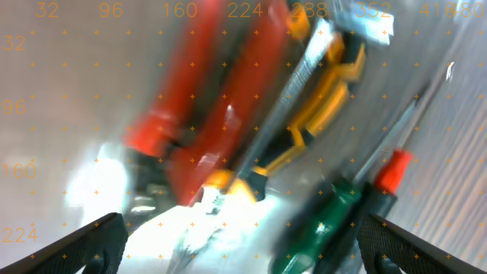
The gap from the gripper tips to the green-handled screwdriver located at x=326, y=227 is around 2.7 inches.
